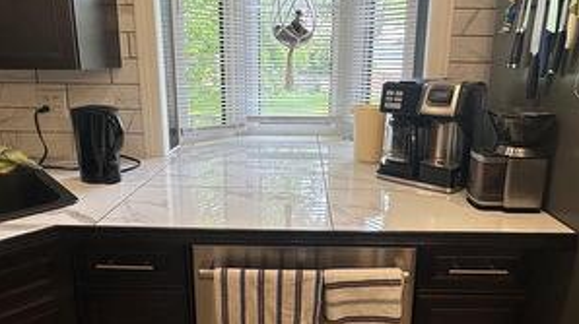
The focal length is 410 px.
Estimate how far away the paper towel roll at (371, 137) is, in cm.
173.6
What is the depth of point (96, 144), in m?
1.440
